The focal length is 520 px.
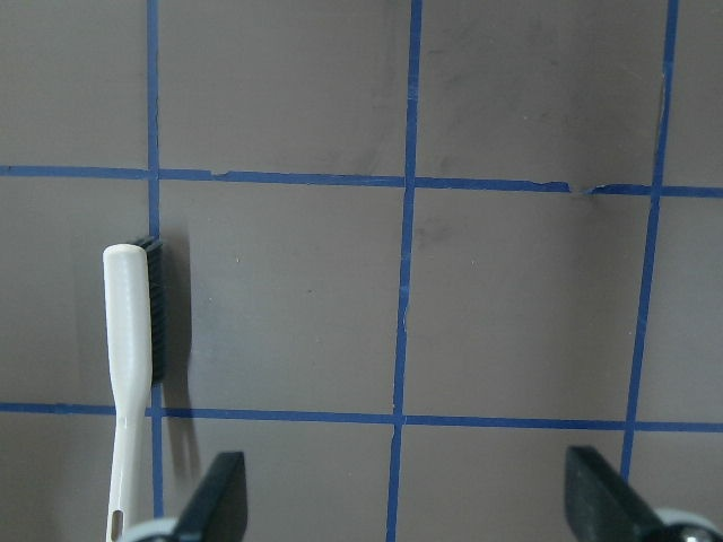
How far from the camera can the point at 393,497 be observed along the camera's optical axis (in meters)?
0.545

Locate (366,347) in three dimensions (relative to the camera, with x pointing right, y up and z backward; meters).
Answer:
(-0.002, -0.080, -0.523)

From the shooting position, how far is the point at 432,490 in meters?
0.544

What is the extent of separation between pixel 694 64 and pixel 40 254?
2.136ft

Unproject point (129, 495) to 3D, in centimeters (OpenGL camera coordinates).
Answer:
(-21.3, -20.3, -46.3)

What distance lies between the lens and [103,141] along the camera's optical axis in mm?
493

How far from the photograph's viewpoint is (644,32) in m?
0.482

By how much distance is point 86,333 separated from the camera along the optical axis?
0.520 metres

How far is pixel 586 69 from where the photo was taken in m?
0.487

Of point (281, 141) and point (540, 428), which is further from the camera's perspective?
point (540, 428)

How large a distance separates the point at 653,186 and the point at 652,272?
0.275 ft

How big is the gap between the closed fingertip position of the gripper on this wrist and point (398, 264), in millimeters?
358

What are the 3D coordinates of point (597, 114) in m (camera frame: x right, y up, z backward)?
(0.216, 0.144, -0.492)

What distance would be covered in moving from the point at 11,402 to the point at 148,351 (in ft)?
0.612

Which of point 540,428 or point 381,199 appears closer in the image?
point 381,199

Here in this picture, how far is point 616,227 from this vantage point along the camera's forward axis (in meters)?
0.507

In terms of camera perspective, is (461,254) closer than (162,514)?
Yes

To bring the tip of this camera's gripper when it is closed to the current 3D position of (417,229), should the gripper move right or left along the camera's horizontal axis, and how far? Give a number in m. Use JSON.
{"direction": "right", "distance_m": 0.037}

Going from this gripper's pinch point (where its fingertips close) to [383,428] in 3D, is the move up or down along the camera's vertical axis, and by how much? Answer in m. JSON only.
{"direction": "down", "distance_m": 0.105}

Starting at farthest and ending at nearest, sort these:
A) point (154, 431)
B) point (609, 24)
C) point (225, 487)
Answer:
1. point (154, 431)
2. point (609, 24)
3. point (225, 487)

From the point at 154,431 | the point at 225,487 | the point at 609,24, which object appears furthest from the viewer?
the point at 154,431

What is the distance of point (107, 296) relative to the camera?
461 millimetres

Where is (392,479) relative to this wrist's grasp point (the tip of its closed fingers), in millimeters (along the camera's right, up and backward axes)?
(14, -161, -383)

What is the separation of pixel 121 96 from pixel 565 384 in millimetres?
515

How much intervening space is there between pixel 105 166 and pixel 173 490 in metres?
0.336

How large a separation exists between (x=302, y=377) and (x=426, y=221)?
0.199 m

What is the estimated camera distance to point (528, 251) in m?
0.510
